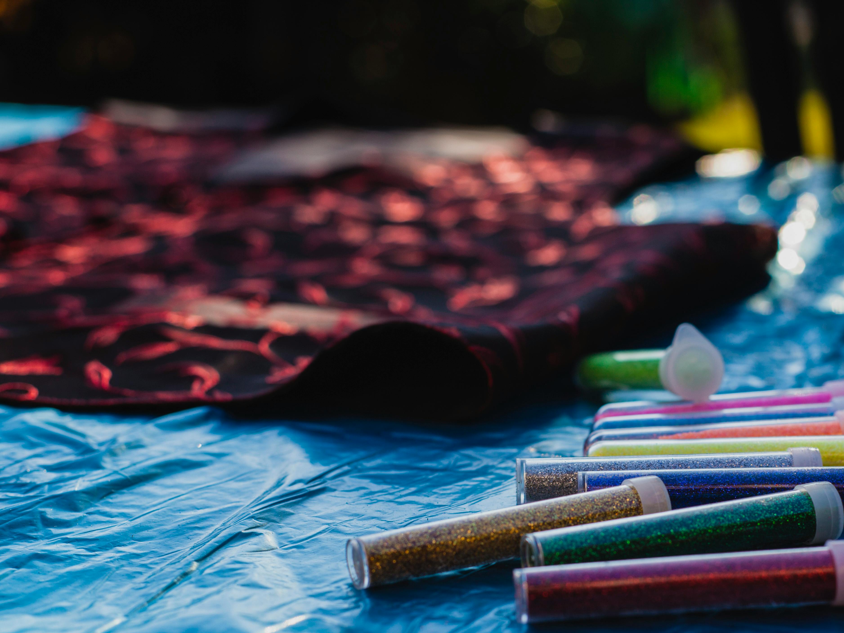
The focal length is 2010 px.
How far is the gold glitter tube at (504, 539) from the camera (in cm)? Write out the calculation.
Edge pixels: (347, 565), (670, 498)
True size ≈ 7.4 cm
Size in pixels = √((670 − 347)² + (565 − 498)²) = 330 px
Depth = focal length × true size ÷ size in pixels = 2010 × 7.4 ÷ 330 = 45.1 cm
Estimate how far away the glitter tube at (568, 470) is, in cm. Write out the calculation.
Edge pixels: (515, 480), (822, 464)
True size ≈ 7.3 cm
Size in pixels = √((822 − 515)² + (480 − 464)²) = 307 px
Depth = focal length × true size ÷ size in pixels = 2010 × 7.3 ÷ 307 = 47.8 cm
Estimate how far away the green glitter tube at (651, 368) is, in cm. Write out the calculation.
Edge pixels: (578, 363), (722, 379)
True size ≈ 3.9 cm
Size in pixels = √((722 − 578)² + (379 − 363)²) = 145 px
Depth = focal length × true size ÷ size in pixels = 2010 × 3.9 ÷ 145 = 54.1 cm
